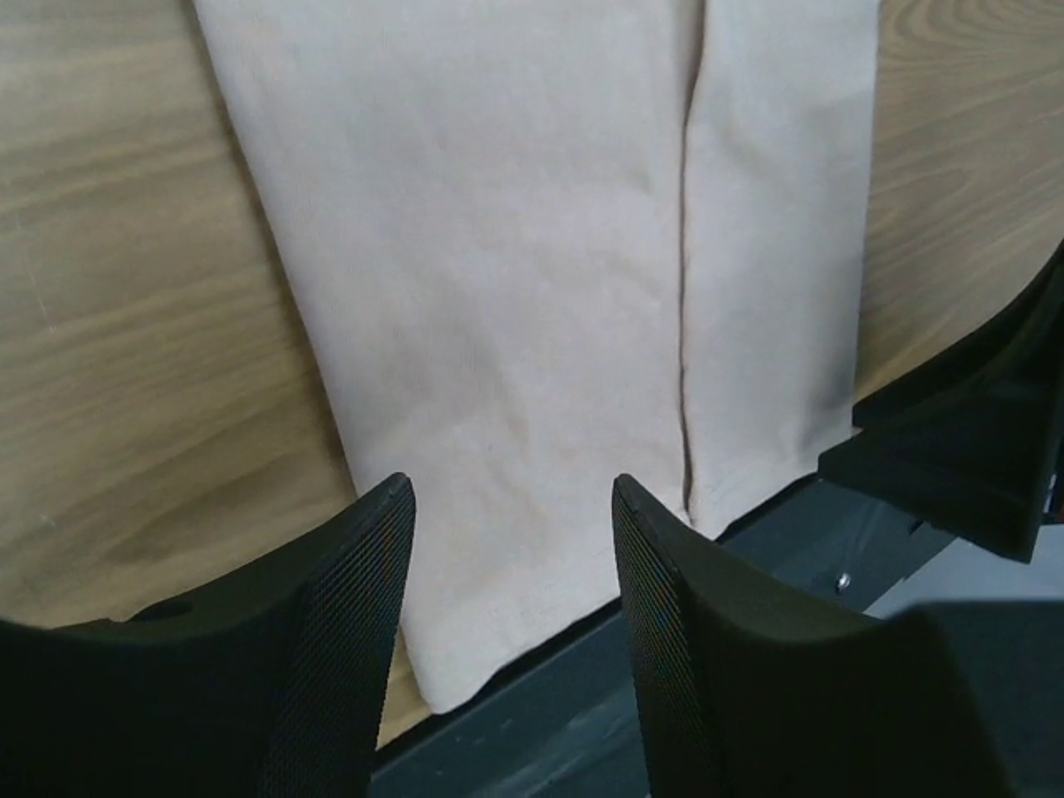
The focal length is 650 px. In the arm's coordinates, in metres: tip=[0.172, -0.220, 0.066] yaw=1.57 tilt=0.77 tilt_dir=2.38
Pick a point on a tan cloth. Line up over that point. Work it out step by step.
Tan cloth: pixel (467, 162)
Where the gripper would land: (411, 418)
Offset right in the image ~ 0.021 m
Offset up in the image ~ 0.071 m
Image right, in the arm's axes = (cos(yaw), sin(yaw)) = (cos(1.57), sin(1.57)) = (0.001, 1.000)
Image up, in the arm's axes = (-sin(yaw), cos(yaw)) = (-1.000, 0.001)
Move = offset right * image right + offset up * image up = 0.021 * (0.001, 1.000) + 0.071 * (-1.000, 0.001) = (-0.071, 0.021) m
Target = tip + move = (0.172, -0.220) + (-0.071, 0.021) = (0.101, -0.199) m
Distance to move = sqrt((-0.071)**2 + 0.021**2) = 0.074 m
Lined up to begin with (within 0.02 m)? 0.074 >= 0.02, so no
